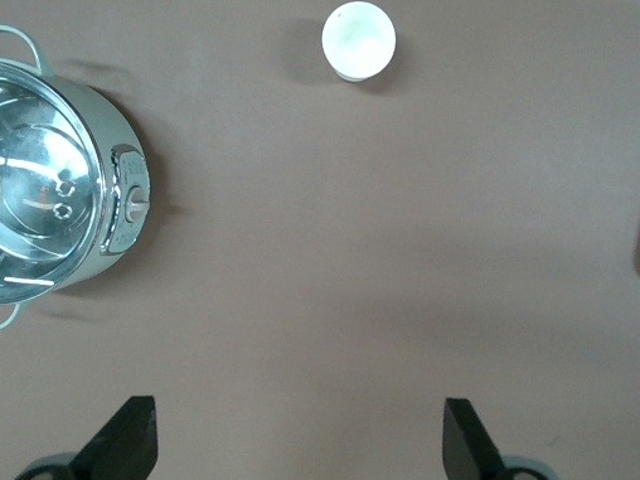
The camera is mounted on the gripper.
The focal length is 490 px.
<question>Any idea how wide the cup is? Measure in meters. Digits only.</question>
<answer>0.076</answer>
